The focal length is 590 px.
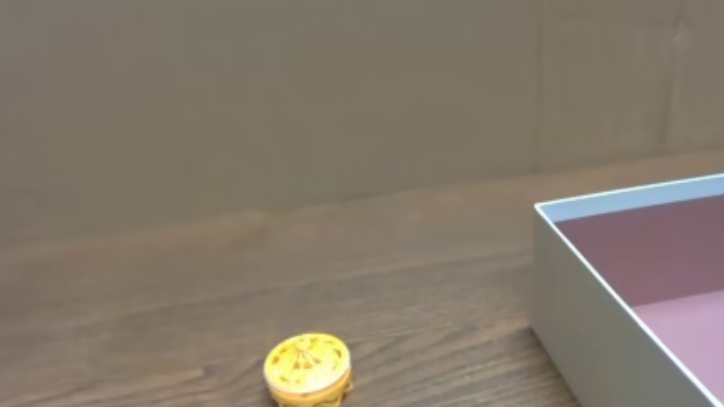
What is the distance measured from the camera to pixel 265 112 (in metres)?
0.57

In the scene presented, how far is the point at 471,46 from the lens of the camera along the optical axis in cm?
56.6

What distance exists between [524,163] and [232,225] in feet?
1.00

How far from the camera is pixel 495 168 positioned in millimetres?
619

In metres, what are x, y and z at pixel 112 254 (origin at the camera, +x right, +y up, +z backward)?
(-0.229, -0.048, -0.561)

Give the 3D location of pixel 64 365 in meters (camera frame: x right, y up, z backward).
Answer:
(-0.204, -0.112, -0.413)

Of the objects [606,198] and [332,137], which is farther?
[332,137]

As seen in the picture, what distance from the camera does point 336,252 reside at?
0.51 m

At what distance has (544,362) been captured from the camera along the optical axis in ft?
1.16

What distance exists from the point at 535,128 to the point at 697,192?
0.851ft

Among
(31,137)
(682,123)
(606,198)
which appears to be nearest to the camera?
(606,198)

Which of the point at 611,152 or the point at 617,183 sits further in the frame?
the point at 611,152

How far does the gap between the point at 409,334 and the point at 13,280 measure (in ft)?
1.21

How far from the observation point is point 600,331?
27.5 centimetres

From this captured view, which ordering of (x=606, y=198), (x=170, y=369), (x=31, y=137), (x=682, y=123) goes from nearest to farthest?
1. (x=606, y=198)
2. (x=170, y=369)
3. (x=31, y=137)
4. (x=682, y=123)

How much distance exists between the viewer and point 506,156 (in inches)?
24.19

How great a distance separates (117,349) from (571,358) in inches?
12.14

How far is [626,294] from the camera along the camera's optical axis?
1.260 feet

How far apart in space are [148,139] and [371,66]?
0.22 m

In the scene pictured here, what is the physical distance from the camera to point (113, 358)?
41.4cm

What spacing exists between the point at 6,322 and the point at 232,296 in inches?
7.01

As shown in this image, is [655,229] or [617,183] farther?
[617,183]

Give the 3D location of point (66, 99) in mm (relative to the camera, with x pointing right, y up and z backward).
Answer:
(-260, 90, -552)
